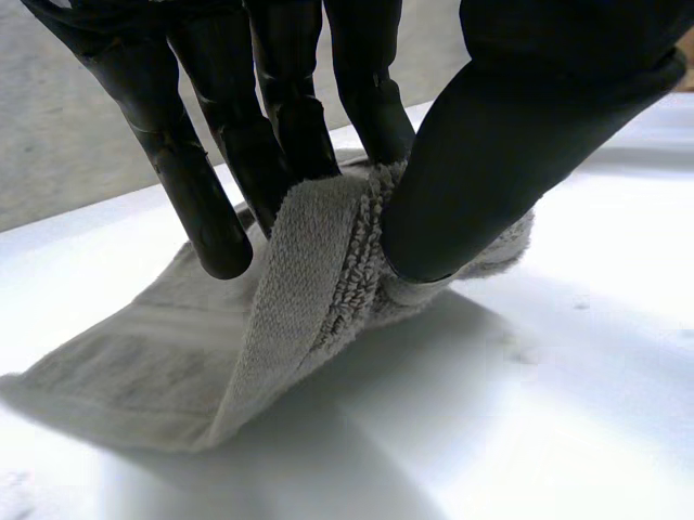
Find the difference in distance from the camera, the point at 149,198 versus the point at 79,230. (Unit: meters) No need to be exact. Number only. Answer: 0.09
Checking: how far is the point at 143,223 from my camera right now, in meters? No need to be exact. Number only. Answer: 0.54
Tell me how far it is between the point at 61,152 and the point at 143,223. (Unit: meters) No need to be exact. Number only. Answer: 0.23
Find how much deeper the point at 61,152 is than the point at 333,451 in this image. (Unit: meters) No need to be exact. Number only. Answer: 0.45
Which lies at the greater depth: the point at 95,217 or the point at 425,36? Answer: point at 425,36
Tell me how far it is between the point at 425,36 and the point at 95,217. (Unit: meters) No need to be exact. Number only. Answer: 0.77
